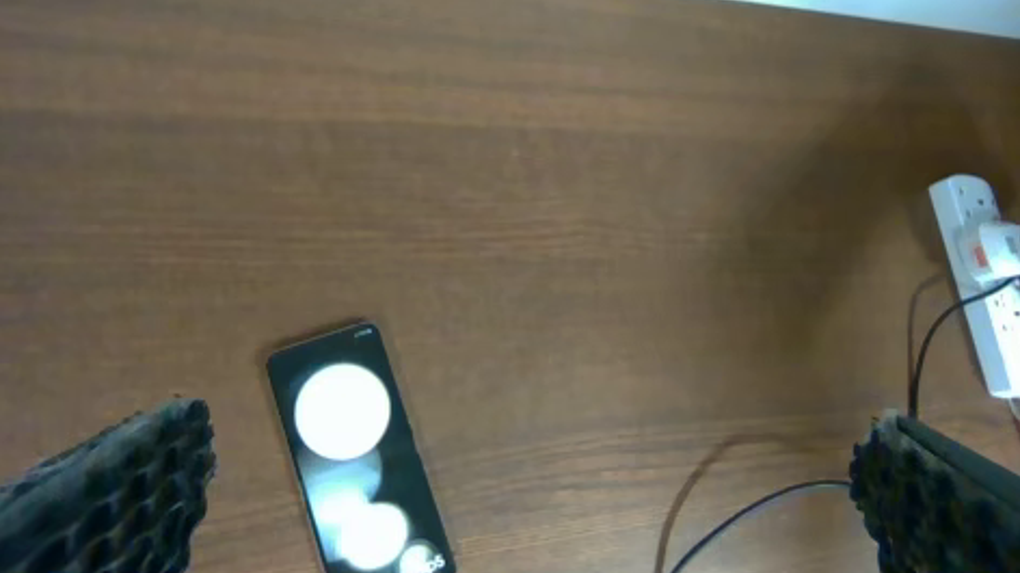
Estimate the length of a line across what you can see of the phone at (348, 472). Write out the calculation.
Actual size: about 6.9 cm
Endpoints: (301, 488), (416, 450)
Apparent size = sqrt((416 - 301)^2 + (488 - 450)^2) = 121 px
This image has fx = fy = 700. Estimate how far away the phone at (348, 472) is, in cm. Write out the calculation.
Depth = focal length * actual size / apparent size = 700 * 6.9 / 121 = 39.9 cm
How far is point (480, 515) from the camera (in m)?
0.444
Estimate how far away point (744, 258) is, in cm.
58.8
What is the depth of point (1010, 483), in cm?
7.3
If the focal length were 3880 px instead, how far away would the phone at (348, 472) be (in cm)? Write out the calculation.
Depth = focal length * actual size / apparent size = 3880 * 6.9 / 121 = 221.3 cm
